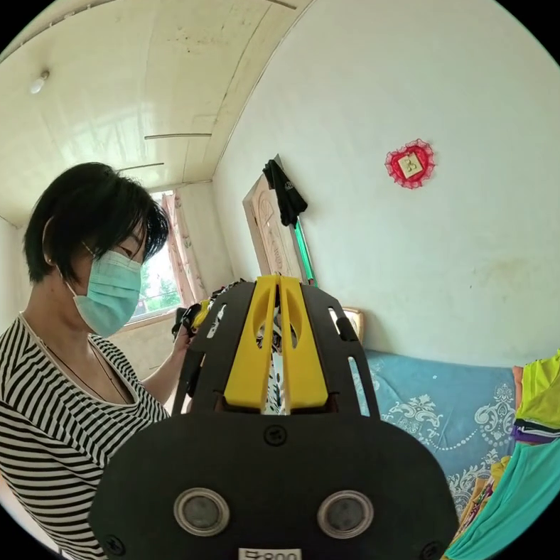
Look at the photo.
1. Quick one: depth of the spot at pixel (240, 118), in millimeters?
Roughly 2091 mm.
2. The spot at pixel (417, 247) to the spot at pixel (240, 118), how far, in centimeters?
Roughly 259.7 cm.
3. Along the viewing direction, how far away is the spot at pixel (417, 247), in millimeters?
Roughly 921 mm.
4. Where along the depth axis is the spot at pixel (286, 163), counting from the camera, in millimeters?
Roughly 1648 mm.
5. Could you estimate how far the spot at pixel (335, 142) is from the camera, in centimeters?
Roughly 114.2 cm.
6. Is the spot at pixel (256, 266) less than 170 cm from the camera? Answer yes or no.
No.
